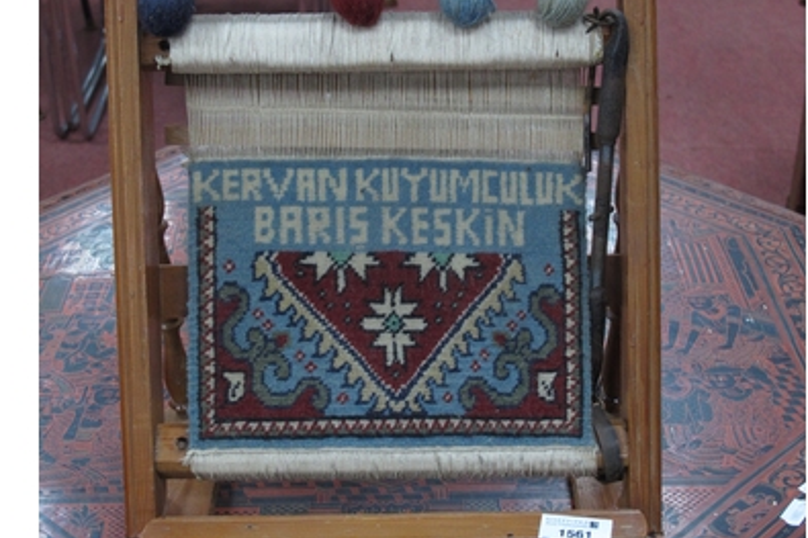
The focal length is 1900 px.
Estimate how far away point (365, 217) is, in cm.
144.3
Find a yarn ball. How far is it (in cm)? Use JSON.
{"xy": [166, 3], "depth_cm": 137.6}
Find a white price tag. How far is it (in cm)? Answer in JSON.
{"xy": [577, 530], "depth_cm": 140.9}
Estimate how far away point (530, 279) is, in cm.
144.8
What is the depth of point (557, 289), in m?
1.45
